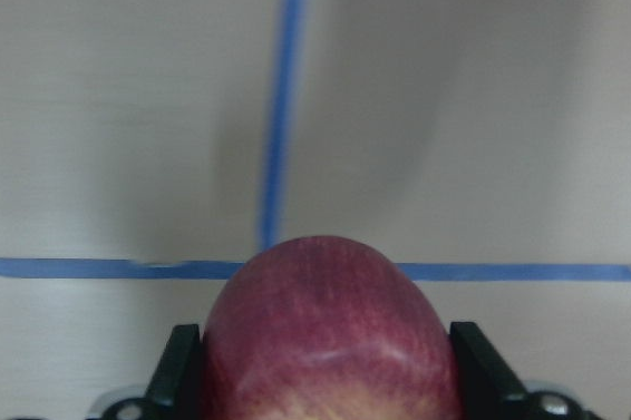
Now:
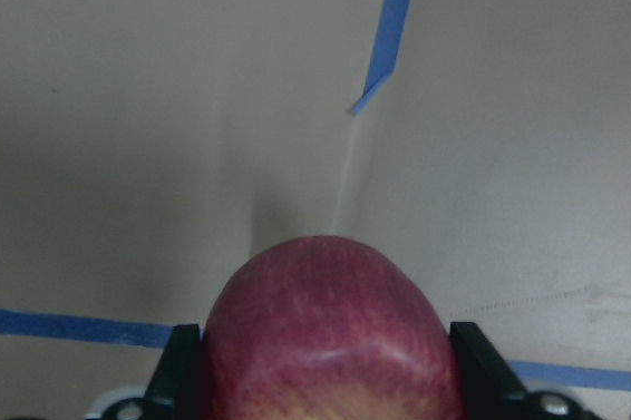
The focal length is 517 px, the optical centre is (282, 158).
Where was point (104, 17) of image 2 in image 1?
[554, 51]
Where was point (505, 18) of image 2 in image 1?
out of view
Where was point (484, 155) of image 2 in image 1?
out of view
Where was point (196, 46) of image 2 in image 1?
[611, 63]
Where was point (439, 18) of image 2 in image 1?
out of view
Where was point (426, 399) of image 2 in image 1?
moved
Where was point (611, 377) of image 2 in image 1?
out of view
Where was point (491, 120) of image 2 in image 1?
out of view
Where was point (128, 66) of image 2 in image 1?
[567, 83]
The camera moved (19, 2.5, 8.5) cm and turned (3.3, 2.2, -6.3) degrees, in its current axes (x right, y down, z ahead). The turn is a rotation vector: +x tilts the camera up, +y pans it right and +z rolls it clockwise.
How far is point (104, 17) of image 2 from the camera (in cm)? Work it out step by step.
In image 1: (554, 51)
Lens distortion: small
With the camera's turn undone = (554, 51) rotated by (-3.3, -2.2, 6.3) degrees = (535, 112)
Parallax in x = 535 - 104 = 431 px
Pixels from centre = 535 - 282 = 253 px
Depth = (focal length × move right - pixels from centre × move ahead) / parallax = (517 × 19 - 253 × 8.5) / 431 = (9823 - 2150.5) / 431 = 7672.5 / 431 = 17.8 cm
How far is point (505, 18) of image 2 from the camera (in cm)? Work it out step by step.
In image 1: out of view, so can't triangulate
Estimated depth ≈ 19.8 cm
